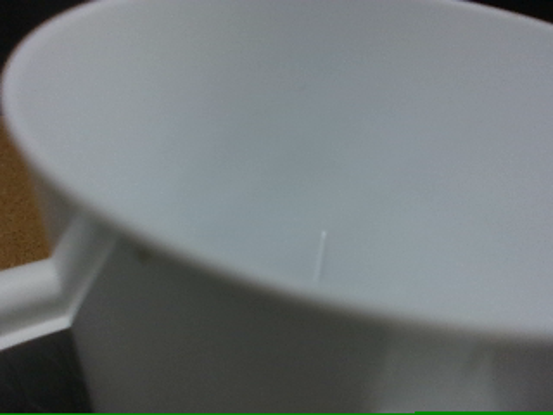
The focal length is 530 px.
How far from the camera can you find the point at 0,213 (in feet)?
1.468

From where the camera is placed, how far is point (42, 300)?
121 millimetres

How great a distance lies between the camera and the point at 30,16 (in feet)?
1.852

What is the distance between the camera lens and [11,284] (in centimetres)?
12.0

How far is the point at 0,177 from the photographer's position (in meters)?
0.493

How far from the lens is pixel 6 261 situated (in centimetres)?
39.8

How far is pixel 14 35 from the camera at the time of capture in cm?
57.0

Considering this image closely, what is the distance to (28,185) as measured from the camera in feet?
1.591

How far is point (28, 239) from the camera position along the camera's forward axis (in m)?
0.423

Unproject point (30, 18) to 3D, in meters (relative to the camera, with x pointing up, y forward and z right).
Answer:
(0.200, 0.565, -0.270)

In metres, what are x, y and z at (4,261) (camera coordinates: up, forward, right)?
(-0.041, 0.398, -0.209)
